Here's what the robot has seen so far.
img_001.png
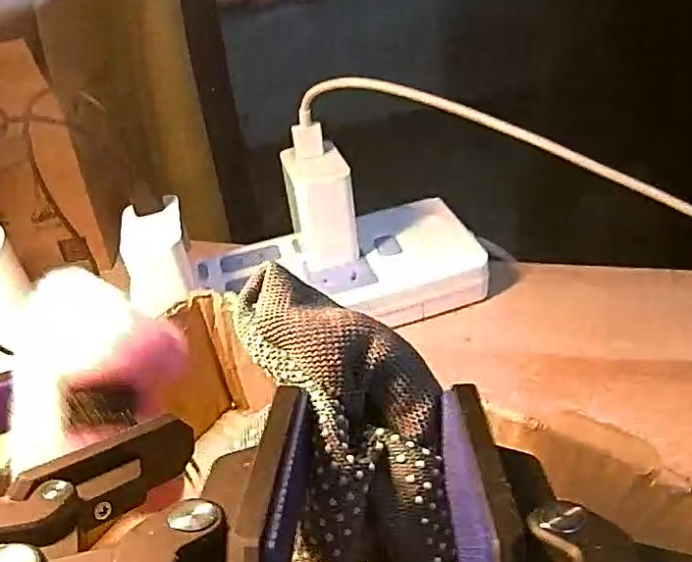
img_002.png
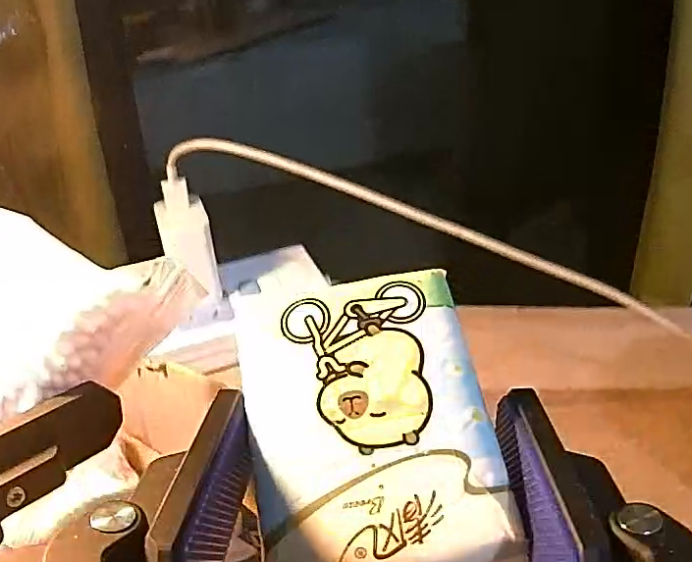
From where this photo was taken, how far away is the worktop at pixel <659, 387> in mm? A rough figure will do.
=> 296
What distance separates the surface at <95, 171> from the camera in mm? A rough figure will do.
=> 464
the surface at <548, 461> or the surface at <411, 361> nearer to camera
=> surface at <548, 461>
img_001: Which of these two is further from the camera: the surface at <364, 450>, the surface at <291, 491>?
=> surface at <364, 450>
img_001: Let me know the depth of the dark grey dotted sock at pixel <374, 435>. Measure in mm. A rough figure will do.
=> 118
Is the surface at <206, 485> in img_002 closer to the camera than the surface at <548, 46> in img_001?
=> Yes.
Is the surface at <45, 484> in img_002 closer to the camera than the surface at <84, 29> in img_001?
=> Yes.
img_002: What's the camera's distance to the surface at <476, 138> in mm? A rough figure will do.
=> 765
